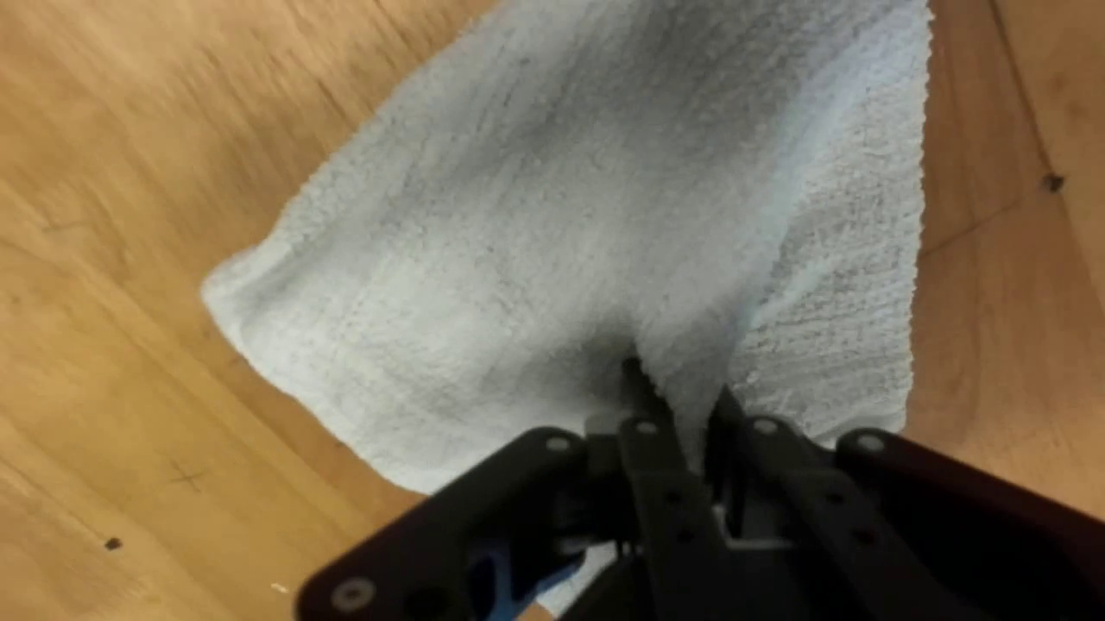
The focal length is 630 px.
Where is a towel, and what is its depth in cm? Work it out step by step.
Position in the image: (484, 251)
Endpoints: (251, 247), (919, 247)
Span in pixels = 919 - 251 = 668 px
Real span ≈ 16.4 cm
Depth = focal length * real span / span in pixels = 630 * 16.4 / 668 = 15.5 cm
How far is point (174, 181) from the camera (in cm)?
16.6
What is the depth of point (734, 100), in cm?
13.8
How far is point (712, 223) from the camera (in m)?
0.146
